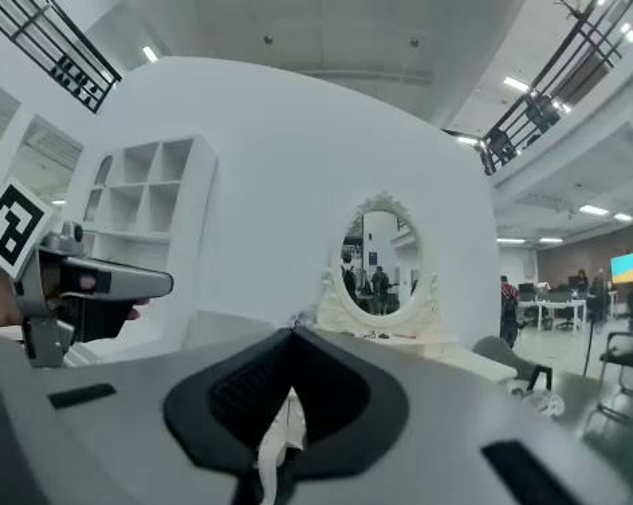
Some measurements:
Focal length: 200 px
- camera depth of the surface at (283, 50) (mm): 3270
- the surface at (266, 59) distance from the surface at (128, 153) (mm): 4597
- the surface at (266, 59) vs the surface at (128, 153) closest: surface at (128, 153)
